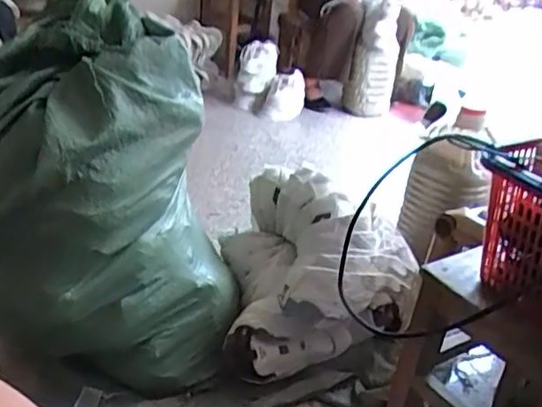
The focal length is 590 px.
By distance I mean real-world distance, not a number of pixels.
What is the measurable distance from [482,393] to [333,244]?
0.449m

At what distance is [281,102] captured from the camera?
8.578ft

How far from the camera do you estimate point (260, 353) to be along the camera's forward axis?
1.045 meters

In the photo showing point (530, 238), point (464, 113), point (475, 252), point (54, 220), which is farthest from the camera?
point (464, 113)

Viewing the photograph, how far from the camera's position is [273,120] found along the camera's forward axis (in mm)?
2543

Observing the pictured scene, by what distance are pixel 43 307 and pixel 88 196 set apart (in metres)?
0.203

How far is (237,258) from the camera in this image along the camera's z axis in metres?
1.205

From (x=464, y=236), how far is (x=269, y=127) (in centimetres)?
138.5

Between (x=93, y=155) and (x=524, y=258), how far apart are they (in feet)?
1.969

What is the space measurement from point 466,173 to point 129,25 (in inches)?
30.51

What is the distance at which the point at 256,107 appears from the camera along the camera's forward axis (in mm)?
2579

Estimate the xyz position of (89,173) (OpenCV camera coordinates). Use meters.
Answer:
(-0.273, -0.045, 0.874)

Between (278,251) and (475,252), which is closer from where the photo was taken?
(475,252)

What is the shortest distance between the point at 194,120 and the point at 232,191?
2.854 feet

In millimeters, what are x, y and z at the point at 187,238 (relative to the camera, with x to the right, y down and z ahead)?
(-150, 64, 1051)

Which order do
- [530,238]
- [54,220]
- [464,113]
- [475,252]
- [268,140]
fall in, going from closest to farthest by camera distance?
[530,238], [475,252], [54,220], [464,113], [268,140]

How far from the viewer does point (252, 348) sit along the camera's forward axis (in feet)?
3.442

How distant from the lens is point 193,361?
104.2 centimetres

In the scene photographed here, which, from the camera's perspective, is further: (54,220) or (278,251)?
(278,251)

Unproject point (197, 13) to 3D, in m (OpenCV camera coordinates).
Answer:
(-0.340, -0.868, 2.739)

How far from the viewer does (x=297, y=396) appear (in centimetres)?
110.0

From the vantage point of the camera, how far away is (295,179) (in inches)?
46.18

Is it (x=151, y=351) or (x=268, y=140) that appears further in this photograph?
(x=268, y=140)
